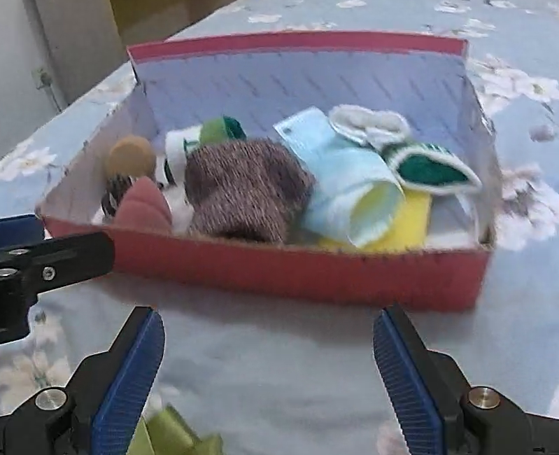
In the actual world, the point at (410, 409) is how far from the point at (103, 321)?
20.3 centimetres
In the actual world, the point at (138, 94) is how far from the point at (50, 447)?
34.1 centimetres
In the actual world, the point at (131, 328) is how far from the point at (161, 436)?
10.3 centimetres
What's the depth of the point at (131, 328) in this frame?
10.4 centimetres
the camera and the point at (138, 94) less than 56 centimetres apart?
yep
farther from camera: the point at (161, 436) or the point at (410, 409)?
the point at (161, 436)
Please report the distance between the lens and the point at (50, 447).
6.2 centimetres
